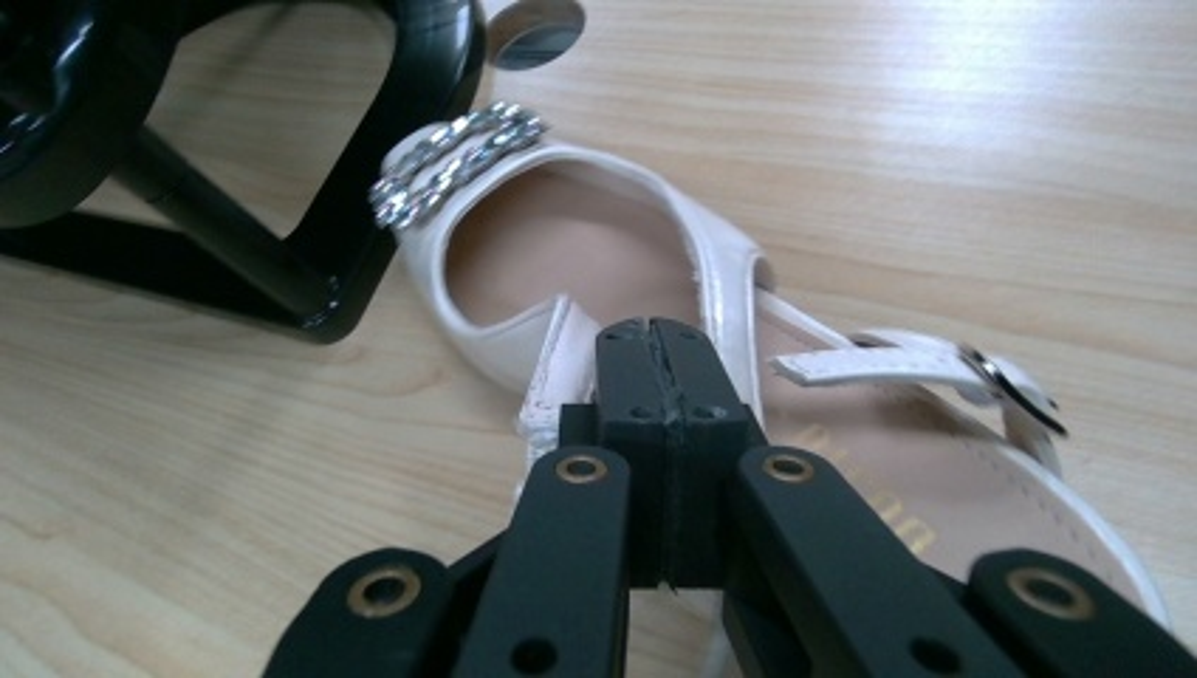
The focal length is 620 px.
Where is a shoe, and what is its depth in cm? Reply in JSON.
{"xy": [554, 241], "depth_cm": 19.9}
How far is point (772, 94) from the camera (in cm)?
22.4
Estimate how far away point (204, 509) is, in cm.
20.4
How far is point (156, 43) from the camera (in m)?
0.139
